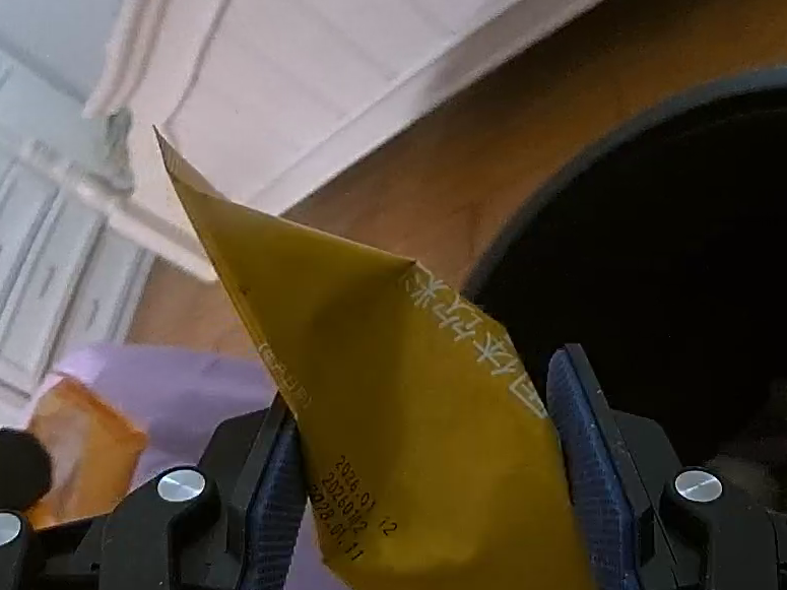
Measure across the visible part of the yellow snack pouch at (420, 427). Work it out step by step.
Physical span ≈ 4.1 cm
Opposite edges: (310, 485), (525, 373)
Span in pixels = √((525 − 310)² + (485 − 373)²) = 242 px
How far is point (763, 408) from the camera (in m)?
0.403
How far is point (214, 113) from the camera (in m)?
1.132
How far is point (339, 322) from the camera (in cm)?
10.3
